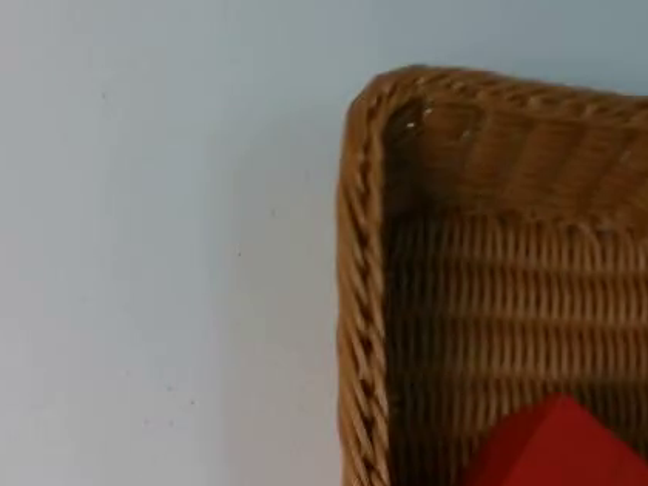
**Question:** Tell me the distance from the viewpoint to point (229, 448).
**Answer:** ~360 millimeters.

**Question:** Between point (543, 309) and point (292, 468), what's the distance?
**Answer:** ~129 millimeters.

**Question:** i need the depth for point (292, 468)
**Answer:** ~362 millimeters.

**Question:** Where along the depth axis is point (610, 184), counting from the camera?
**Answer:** ~407 millimeters.

